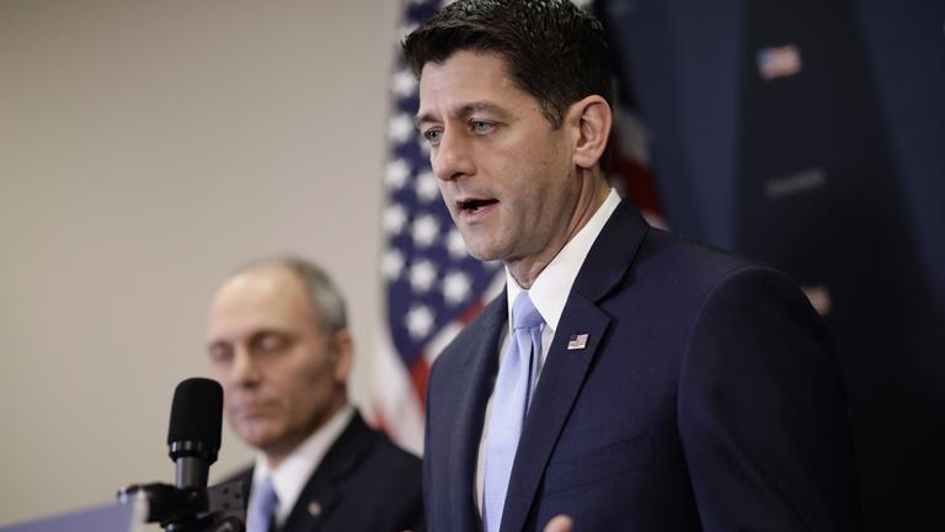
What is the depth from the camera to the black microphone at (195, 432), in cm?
329.7
